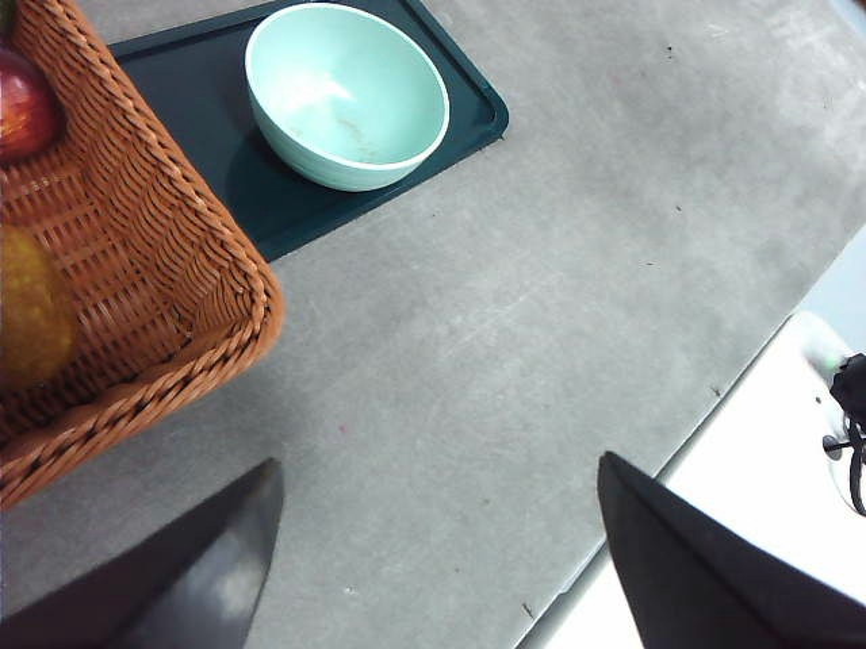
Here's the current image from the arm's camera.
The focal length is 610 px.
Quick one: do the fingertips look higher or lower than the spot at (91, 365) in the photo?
Lower.
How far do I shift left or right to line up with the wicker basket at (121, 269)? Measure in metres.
0.166 metres left.
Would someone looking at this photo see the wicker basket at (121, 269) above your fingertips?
Yes.
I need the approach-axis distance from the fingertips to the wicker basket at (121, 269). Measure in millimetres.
202 millimetres.
